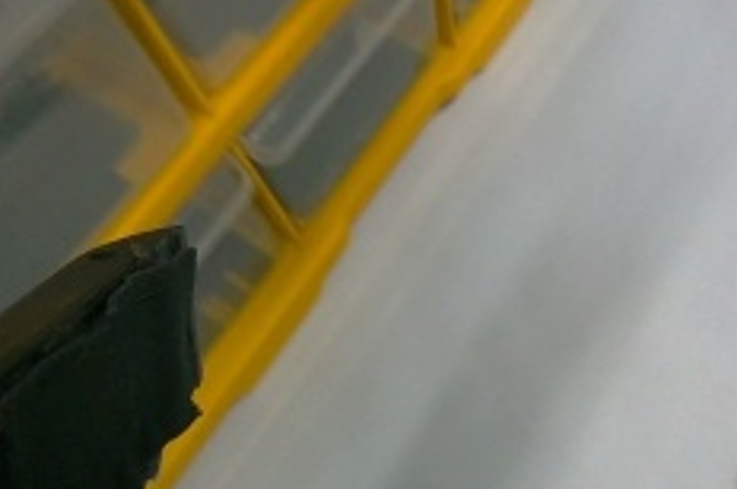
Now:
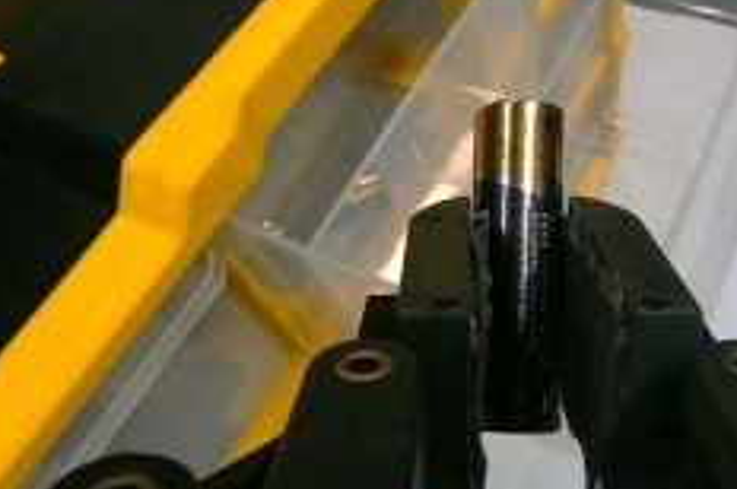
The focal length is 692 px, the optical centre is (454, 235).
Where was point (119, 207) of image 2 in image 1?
out of view
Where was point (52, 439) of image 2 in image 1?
out of view
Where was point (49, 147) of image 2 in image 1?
out of view
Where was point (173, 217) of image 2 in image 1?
out of view
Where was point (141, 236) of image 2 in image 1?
out of view
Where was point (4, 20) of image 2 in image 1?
out of view
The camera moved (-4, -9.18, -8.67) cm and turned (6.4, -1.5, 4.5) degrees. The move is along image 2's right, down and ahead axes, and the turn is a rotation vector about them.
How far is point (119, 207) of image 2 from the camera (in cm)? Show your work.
Same point in image 1: out of view, so can't triangulate
Depth by eye ≈ 13.7 cm
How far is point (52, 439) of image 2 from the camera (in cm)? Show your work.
Same point in image 1: out of view, so can't triangulate
Depth by eye ≈ 12.2 cm
